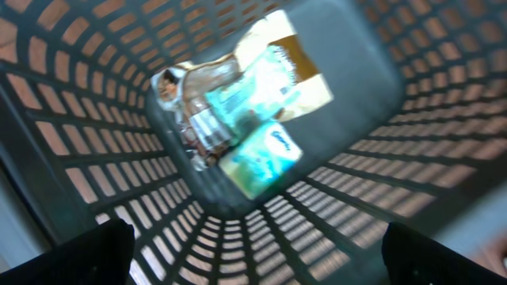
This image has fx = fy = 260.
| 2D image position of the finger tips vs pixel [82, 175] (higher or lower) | lower |
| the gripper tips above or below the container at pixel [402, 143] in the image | below |
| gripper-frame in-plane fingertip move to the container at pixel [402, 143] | 16.3 centimetres right, 5.2 centimetres down |
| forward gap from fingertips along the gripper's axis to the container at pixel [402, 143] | 18.2 centimetres |
